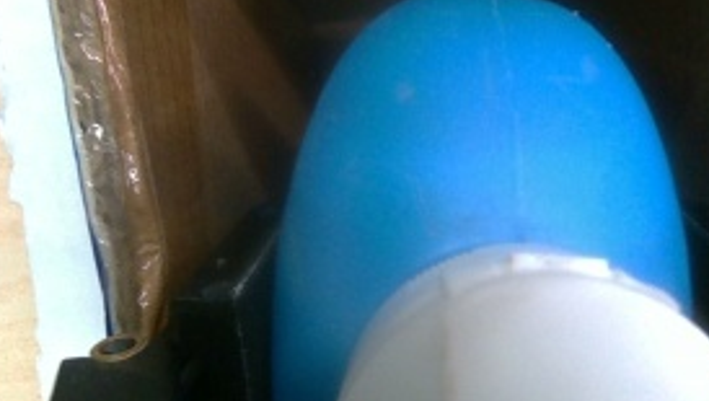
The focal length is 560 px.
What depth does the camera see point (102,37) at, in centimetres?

It's about 7.2 cm away.

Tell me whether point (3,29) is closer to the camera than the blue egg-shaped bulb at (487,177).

No

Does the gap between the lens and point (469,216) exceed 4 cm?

Yes

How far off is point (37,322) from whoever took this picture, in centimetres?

Estimated at 26.8 cm.

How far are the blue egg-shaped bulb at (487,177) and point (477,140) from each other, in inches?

Looks like 0.2 in.

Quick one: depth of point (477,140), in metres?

Somewhere near 0.068 m.

